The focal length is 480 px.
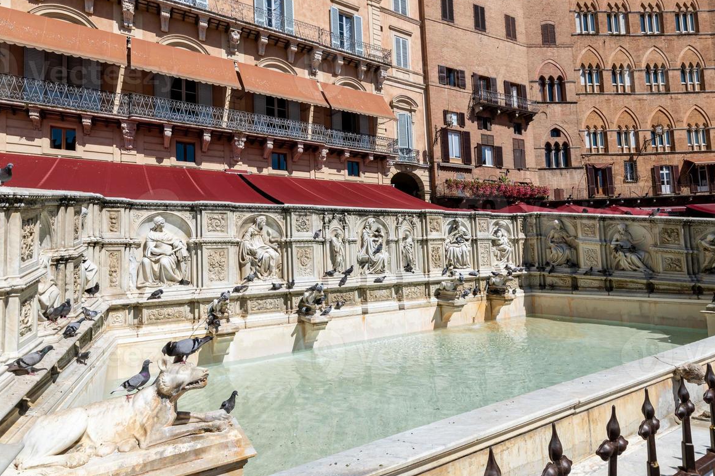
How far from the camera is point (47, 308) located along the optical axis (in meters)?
5.21

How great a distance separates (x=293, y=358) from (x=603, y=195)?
29161mm

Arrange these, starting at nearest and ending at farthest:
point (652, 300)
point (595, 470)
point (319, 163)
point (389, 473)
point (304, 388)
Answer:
point (389, 473) < point (595, 470) < point (304, 388) < point (652, 300) < point (319, 163)

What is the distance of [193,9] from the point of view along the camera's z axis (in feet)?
56.8

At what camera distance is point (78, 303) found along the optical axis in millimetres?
6604

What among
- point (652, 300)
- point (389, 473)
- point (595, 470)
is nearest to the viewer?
point (389, 473)

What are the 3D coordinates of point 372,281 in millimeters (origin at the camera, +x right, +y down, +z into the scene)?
(340, 995, 10904)

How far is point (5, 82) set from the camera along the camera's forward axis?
14.2m

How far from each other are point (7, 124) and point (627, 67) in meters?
36.1

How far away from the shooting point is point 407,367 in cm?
803

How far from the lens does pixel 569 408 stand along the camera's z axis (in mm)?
3892

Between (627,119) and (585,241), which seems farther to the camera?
(627,119)

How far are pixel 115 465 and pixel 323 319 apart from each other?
633 centimetres

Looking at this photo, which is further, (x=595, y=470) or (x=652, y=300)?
(x=652, y=300)

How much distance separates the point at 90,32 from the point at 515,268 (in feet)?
49.3

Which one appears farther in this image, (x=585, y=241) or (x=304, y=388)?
(x=585, y=241)

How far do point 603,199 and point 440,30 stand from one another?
1429 centimetres

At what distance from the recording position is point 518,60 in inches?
1176

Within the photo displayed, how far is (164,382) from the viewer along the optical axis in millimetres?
3473

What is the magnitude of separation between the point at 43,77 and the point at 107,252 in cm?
1057

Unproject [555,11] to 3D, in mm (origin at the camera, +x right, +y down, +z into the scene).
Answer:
(13120, -15036, 31439)

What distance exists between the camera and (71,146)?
15.7m

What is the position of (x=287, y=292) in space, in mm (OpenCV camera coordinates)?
(-1387, 1093, 9574)
